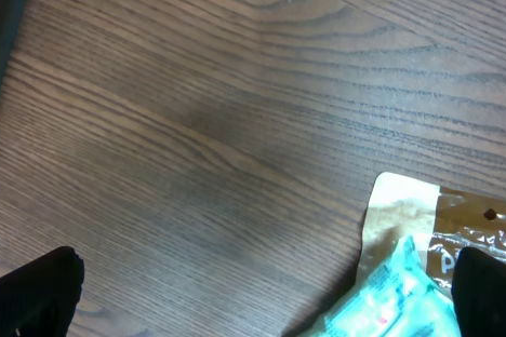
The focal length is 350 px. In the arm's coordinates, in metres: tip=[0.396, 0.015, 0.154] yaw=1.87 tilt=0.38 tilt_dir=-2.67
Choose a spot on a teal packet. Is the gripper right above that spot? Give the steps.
Teal packet: pixel (396, 305)
Where the gripper would land: (275, 171)
Gap right in the image ≈ 0.082 m
Gap up in the image ≈ -0.084 m
Image right, in the arm's axes = (cos(yaw), sin(yaw)) = (cos(1.87), sin(1.87)) = (-0.295, 0.956)
Image up, in the arm's axes = (-sin(yaw), cos(yaw)) = (-0.956, -0.295)
Move = gap right × image right + gap up × image up = 0.082 × (-0.295, 0.956) + (-0.084) × (-0.956, -0.295) = (0.056, 0.103) m
Target = tip + move = (0.396, 0.015) + (0.056, 0.103) = (0.452, 0.118) m
Length of the move = √(0.056² + 0.103²) = 0.117 m
Lined up (within 0.02 m)? 0.117 ≥ 0.02, so no
